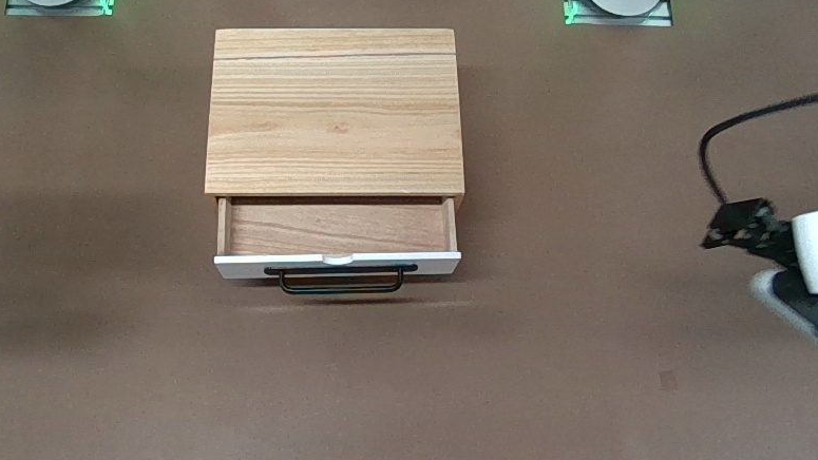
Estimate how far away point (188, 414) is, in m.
1.033
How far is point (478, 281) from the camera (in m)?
1.102
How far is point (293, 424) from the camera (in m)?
1.029
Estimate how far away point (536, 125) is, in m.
1.191
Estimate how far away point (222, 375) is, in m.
1.054
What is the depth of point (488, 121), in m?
1.193
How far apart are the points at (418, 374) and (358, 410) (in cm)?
10.8
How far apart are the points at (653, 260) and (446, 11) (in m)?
0.571
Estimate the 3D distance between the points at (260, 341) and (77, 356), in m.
0.284
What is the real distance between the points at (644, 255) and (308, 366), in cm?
57.0
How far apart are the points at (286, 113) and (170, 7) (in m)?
0.469
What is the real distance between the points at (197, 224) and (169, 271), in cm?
9.2
